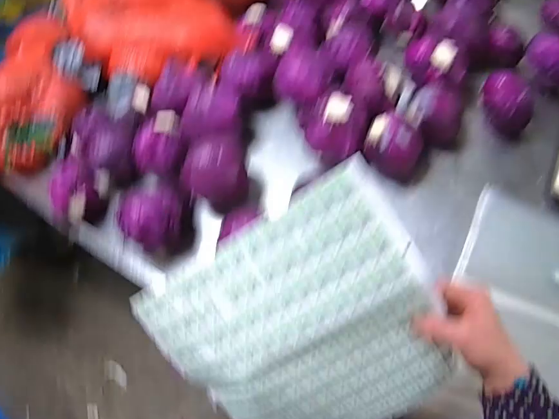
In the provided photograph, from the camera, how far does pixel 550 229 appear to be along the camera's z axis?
1.954ft

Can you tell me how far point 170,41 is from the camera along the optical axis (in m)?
0.862

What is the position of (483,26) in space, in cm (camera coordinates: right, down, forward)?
(46.5, -41.4, 74.2)

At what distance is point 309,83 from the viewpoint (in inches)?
28.98

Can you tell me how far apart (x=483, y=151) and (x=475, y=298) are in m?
0.457

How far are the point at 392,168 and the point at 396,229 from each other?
0.110 m

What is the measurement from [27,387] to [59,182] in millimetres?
1475

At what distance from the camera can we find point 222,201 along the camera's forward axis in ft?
2.318

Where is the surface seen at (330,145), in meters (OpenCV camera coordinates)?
(0.089, -0.113, 0.686)

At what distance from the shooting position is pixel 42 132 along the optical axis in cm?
91.1

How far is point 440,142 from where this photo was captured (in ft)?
2.325

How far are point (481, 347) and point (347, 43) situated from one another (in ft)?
2.196

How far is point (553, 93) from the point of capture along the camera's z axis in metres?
0.739

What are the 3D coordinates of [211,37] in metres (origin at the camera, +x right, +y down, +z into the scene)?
(-0.162, -0.412, 0.877)

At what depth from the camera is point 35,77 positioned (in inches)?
35.03

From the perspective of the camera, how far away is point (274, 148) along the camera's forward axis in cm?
81.5

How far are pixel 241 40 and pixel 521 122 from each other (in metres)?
0.647

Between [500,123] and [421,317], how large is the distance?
52.5 cm
